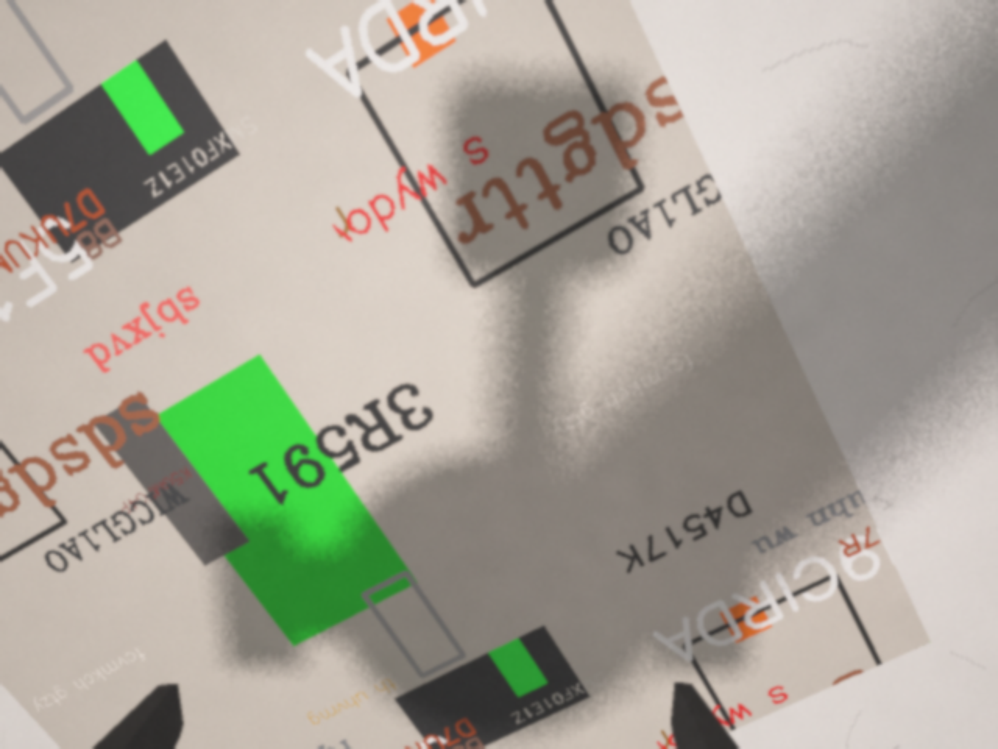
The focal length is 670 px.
Q: The gripper must shift which way to line up with the point at (378, 364), left or right?
A: left
Q: Please tell me if, in the camera image, the end effector must shift up or down to be aimed at the point at (378, 364).
A: up
Q: Is the point at (50, 63) rightward of where the gripper currently is? Write 1 for yes and 0 for no.
A: 0
Q: Project the fingertip-to-sheet of paper located at (398, 389) vector onto the approach axis: how long is it?
A: 2 inches
Q: how far is the point at (484, 334) away from the gripper tips
A: 3 inches
